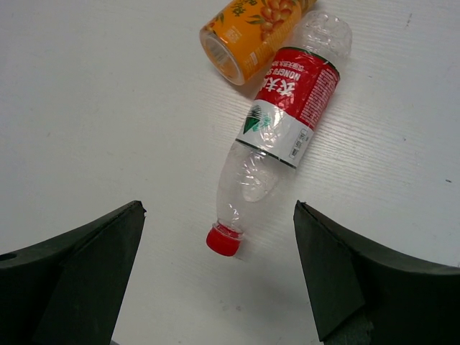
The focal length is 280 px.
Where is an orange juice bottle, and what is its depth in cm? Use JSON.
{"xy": [246, 32], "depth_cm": 23.8}
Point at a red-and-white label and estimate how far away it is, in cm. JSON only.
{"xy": [300, 80], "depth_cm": 23.0}
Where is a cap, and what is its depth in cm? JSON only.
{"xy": [223, 240], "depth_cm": 26.1}
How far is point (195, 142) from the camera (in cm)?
32.0
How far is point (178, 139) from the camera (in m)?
0.326
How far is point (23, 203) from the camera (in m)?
0.384
